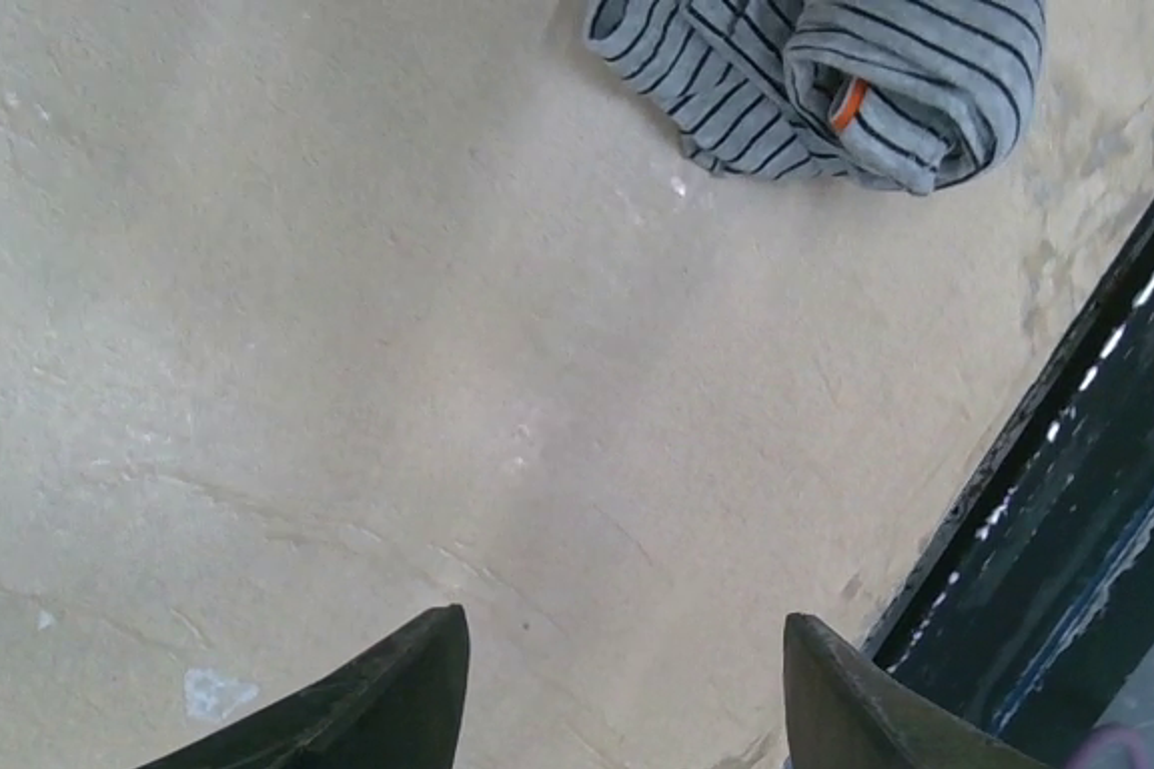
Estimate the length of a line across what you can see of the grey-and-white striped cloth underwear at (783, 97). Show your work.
Physical size ≈ 8.4 cm
Edge pixels: (650, 97), (1032, 97)
Apparent size = 1032 − 650 = 382 px
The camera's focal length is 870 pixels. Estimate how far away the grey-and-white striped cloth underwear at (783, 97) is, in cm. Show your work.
Depth = focal length × physical size ÷ apparent size = 870 × 8.4 ÷ 382 = 19.1 cm
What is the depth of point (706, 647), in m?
0.271
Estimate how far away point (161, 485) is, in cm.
19.7
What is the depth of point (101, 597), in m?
0.201
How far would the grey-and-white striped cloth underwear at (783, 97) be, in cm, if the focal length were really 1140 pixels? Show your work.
Depth = focal length × physical size ÷ apparent size = 1140 × 8.4 ÷ 382 = 25.1 cm
